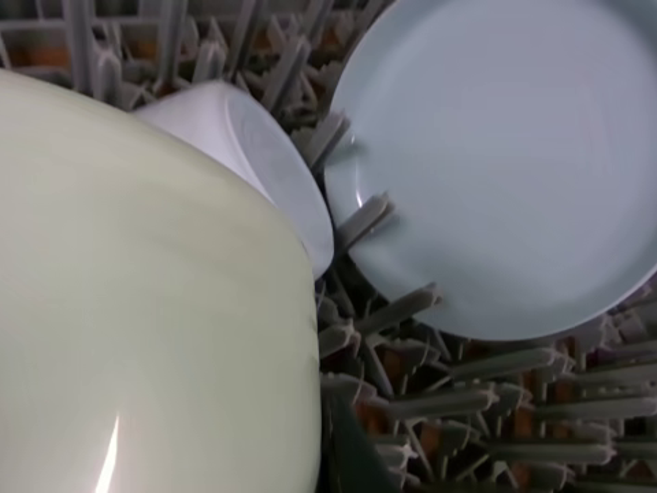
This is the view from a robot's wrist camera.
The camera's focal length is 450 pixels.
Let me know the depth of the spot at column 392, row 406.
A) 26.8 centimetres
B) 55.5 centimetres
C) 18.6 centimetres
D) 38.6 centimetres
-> A
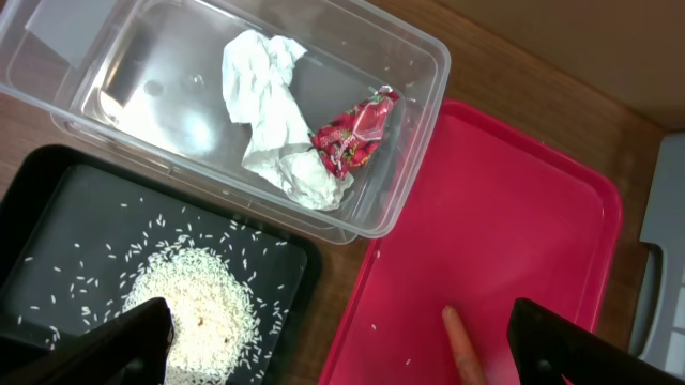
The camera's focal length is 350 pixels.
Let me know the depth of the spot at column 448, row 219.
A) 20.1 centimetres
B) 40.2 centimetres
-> B
